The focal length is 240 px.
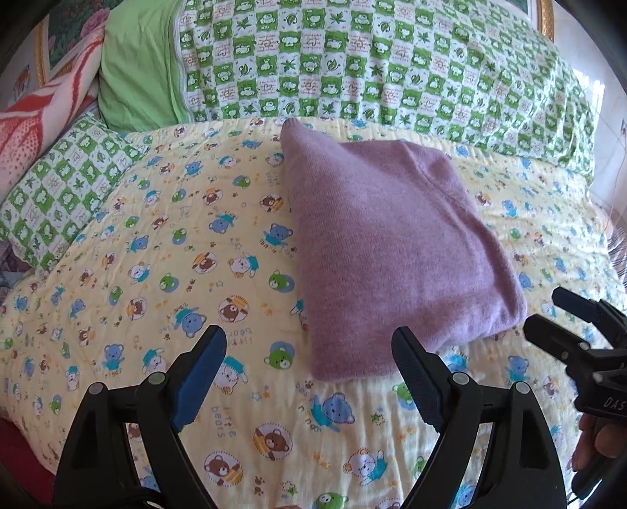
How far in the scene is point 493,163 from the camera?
0.368 m

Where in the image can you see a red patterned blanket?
(43, 118)

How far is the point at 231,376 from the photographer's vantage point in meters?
0.183

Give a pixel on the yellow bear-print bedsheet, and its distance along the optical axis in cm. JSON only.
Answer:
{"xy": [157, 274], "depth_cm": 24.7}

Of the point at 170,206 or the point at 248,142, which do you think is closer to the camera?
the point at 170,206

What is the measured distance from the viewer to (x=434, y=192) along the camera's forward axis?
246 mm

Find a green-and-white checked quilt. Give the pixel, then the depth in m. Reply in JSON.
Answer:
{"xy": [392, 67], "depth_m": 0.305}

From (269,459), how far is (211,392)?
0.243ft

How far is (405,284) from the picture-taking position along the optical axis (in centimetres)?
18.0

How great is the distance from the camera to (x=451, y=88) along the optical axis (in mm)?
312

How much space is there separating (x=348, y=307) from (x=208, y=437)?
0.156 m

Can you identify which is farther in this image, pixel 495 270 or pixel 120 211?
pixel 120 211

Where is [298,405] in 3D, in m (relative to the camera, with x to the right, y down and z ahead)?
(-0.009, 0.112, 0.168)

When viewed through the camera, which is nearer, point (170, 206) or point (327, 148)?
point (327, 148)

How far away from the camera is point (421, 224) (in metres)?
0.206

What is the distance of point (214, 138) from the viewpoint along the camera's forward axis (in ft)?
1.236

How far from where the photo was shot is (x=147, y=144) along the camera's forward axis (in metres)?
0.386

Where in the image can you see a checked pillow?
(67,188)

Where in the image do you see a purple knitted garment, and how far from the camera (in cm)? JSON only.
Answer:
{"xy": [392, 251], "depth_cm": 18.4}

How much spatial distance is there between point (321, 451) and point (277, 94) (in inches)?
20.54

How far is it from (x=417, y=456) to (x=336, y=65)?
21.06 inches

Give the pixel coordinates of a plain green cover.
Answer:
(137,78)

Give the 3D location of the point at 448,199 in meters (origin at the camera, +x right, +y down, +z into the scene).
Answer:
(0.159, -0.073, 0.238)
